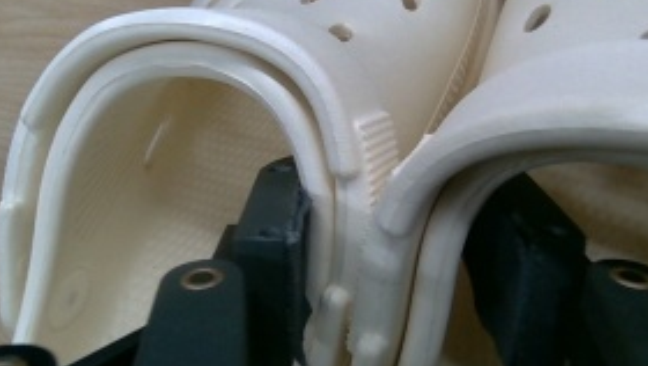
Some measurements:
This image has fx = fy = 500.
what's the real distance the spot at <38, 318> to the spot at <251, 40>
1) 0.087 m 2) 0.049 m 3) 0.028 m
Answer:
1
What depth would a depth sensor at the camera report for the spot at <96, 337>?
1) 0.676 m 2) 0.319 m 3) 0.150 m
Answer:
3
What distance is the spot at <38, 283> from the camera at?
1) 0.125 m 2) 0.208 m
Answer:
1
